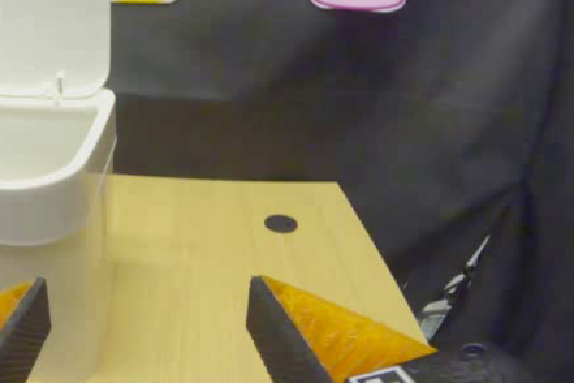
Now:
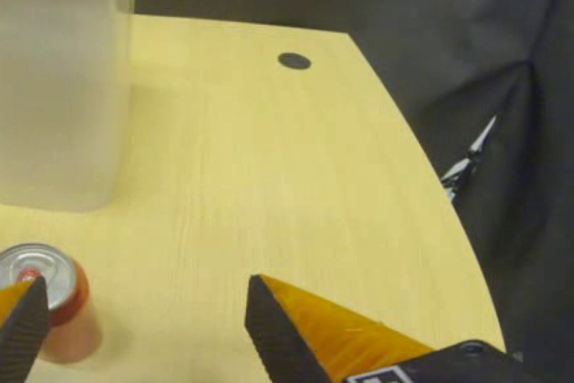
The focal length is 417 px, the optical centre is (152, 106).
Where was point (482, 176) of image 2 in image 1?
[477, 293]
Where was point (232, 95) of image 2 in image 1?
[215, 271]
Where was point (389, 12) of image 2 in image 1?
[379, 157]
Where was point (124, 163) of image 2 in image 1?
[105, 349]
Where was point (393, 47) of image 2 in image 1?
[383, 190]
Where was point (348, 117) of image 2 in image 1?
[333, 285]
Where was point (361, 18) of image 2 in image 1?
[350, 167]
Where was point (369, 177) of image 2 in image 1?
hidden
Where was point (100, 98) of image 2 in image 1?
[76, 322]
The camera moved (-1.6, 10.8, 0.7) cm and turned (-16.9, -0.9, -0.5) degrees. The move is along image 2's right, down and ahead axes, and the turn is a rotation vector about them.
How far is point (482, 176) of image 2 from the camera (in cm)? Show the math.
Same point in image 1: (477, 293)
Lens distortion: too large to triangulate
Depth ≈ 76.9 cm
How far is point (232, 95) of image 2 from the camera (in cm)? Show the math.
Same point in image 1: (215, 271)
Lens distortion: too large to triangulate
Depth ≈ 56.5 cm
